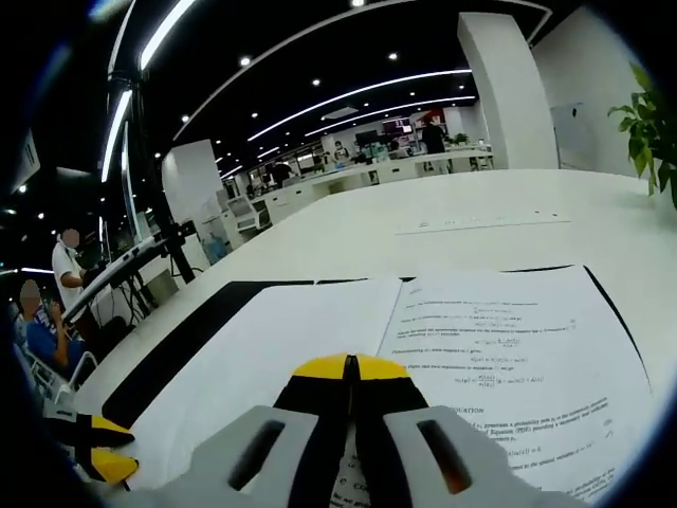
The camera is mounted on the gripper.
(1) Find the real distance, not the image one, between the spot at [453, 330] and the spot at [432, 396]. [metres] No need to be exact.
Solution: 0.05 m
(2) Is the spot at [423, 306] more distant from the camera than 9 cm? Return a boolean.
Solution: true
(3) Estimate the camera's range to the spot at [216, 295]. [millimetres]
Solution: 308 mm
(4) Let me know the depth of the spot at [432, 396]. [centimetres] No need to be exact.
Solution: 9 cm
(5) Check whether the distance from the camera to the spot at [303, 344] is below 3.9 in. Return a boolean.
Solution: false
